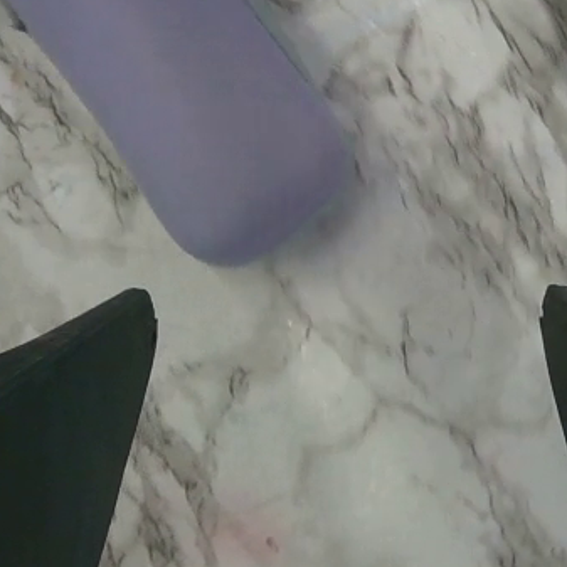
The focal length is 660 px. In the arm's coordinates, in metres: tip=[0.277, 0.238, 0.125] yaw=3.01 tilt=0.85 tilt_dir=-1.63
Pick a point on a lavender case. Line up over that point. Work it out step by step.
Lavender case: pixel (231, 145)
Going straight down, the gripper lands at: (380, 260)
Offset right in the image ≈ -0.041 m
Offset up in the image ≈ 0.041 m
Image right, in the arm's axes = (cos(yaw), sin(yaw)) = (cos(3.01), sin(3.01)) = (-0.991, 0.131)
Image up, in the arm's axes = (-sin(yaw), cos(yaw)) = (-0.131, -0.991)
Move = offset right × image right + offset up × image up = -0.041 × (-0.991, 0.131) + 0.041 × (-0.131, -0.991) = (0.035, -0.046) m
Target = tip + move = (0.277, 0.238) + (0.035, -0.046) = (0.312, 0.192) m
Distance to move = √(0.035² + (-0.046)²) = 0.058 m
Lined up already (within 0.02 m)? 0.058 ≥ 0.02, so no
